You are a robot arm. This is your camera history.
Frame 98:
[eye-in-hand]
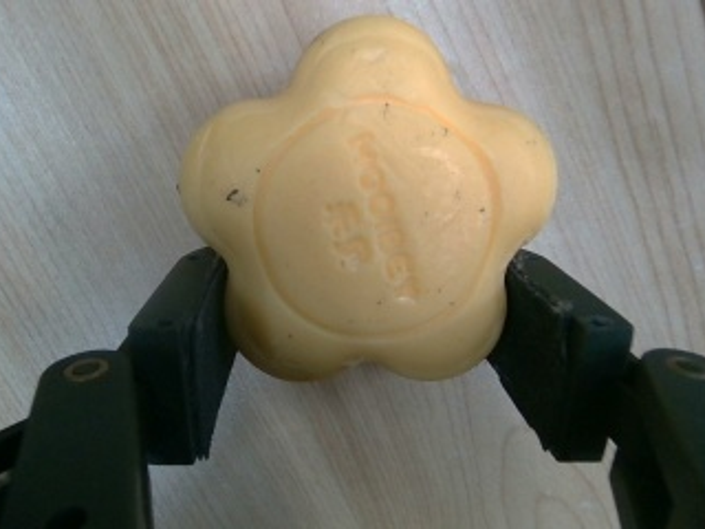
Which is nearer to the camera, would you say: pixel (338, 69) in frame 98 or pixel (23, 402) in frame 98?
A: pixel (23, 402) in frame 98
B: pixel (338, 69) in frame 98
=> B: pixel (338, 69) in frame 98
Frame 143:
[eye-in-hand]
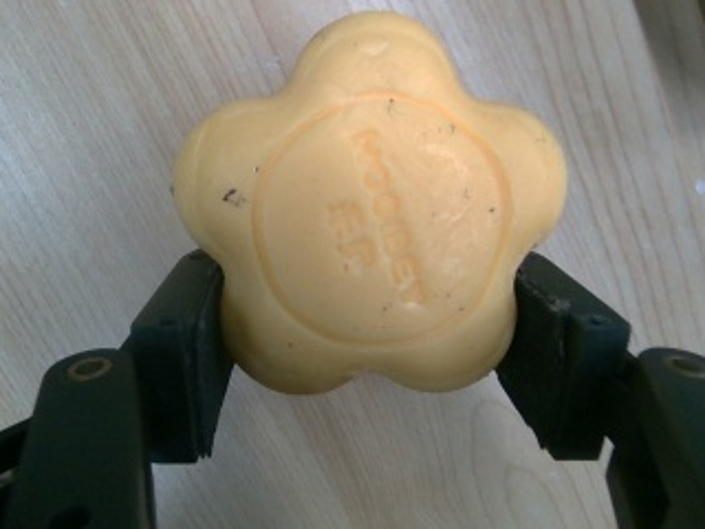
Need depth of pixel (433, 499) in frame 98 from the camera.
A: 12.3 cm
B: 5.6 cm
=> A: 12.3 cm
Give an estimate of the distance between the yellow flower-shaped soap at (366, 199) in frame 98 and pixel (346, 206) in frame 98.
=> 0.3 cm
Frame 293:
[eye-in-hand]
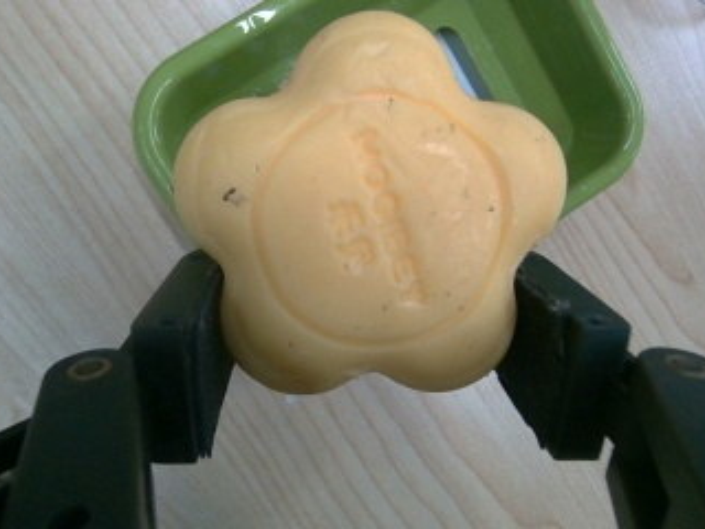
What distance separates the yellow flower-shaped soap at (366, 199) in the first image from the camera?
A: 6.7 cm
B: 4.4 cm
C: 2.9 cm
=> A: 6.7 cm
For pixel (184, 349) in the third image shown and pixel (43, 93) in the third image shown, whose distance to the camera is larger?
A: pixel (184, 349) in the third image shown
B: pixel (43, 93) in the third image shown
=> B: pixel (43, 93) in the third image shown
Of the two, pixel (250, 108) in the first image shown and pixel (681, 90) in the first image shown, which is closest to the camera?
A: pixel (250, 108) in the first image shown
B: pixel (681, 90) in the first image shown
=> A: pixel (250, 108) in the first image shown
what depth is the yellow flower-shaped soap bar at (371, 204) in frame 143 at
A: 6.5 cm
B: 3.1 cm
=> A: 6.5 cm
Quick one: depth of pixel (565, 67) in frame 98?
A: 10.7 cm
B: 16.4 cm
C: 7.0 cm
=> A: 10.7 cm
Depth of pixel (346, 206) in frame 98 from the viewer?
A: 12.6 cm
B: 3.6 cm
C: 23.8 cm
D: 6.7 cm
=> D: 6.7 cm
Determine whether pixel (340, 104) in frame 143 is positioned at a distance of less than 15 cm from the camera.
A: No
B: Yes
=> B: Yes
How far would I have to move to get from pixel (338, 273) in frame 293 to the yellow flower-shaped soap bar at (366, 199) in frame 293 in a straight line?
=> 1.1 cm
